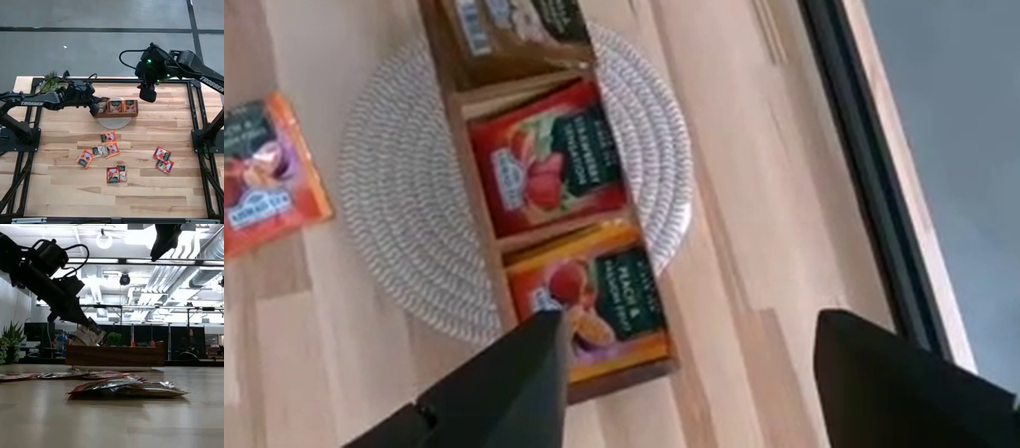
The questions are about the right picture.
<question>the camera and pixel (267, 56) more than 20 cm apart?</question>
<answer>yes</answer>
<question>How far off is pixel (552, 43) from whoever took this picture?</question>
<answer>36.1 cm from the camera.</answer>
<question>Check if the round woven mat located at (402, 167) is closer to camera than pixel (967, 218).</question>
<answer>yes</answer>
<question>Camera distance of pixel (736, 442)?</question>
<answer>About 40.3 cm from the camera.</answer>
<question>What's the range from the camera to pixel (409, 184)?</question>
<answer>I'd say 39.8 cm.</answer>
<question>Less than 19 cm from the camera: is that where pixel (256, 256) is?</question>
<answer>no</answer>
